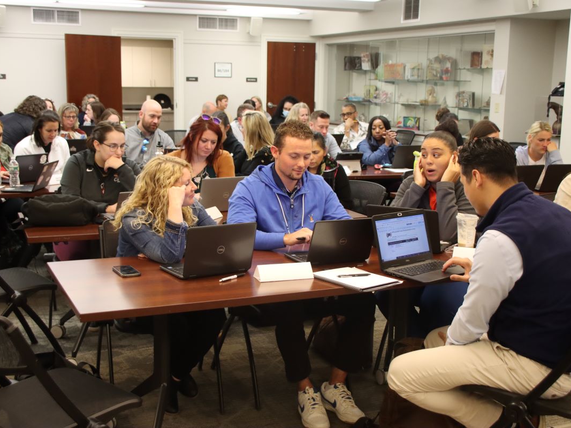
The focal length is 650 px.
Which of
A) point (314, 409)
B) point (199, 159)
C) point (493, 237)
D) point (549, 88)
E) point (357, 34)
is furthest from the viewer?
point (357, 34)

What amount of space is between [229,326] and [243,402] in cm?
39

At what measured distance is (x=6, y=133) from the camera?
633 centimetres

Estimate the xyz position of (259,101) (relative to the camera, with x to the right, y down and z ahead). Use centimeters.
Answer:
(-42, -182, 1052)

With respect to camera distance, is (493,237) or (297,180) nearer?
(493,237)

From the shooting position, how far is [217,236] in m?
2.56

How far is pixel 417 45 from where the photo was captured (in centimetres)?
964

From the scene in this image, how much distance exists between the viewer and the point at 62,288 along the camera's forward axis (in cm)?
246

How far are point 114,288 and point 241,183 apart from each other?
42.2 inches

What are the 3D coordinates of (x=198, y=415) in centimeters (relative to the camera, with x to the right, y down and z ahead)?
(-40, 94, 303)

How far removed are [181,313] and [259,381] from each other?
77 centimetres

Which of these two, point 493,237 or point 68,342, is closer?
point 493,237

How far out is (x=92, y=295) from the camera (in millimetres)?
2354

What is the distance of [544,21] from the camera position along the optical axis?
7928 mm

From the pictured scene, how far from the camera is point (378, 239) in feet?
9.11

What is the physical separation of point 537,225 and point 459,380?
59 centimetres

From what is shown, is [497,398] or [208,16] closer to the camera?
[497,398]

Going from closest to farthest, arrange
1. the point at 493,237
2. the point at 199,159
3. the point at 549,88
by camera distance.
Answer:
the point at 493,237, the point at 199,159, the point at 549,88

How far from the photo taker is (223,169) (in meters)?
4.90

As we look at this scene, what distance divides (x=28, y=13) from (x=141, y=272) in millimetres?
9738

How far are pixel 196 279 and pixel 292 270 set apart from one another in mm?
388

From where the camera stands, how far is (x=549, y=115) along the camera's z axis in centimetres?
774

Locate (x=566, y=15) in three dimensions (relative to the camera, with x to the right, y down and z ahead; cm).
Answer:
(323, -228, 746)
